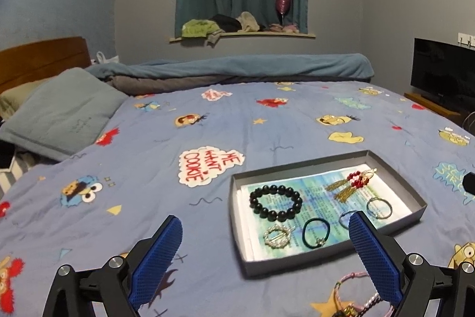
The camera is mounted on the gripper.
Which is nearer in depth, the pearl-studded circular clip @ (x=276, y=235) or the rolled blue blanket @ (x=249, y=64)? pearl-studded circular clip
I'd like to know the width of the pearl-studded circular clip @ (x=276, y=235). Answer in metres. 0.04
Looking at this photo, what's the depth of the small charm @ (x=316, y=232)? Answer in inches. 12
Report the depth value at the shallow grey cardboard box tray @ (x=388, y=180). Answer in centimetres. 37
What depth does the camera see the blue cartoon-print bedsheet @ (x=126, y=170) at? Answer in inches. 17
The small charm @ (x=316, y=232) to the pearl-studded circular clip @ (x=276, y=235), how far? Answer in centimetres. 6
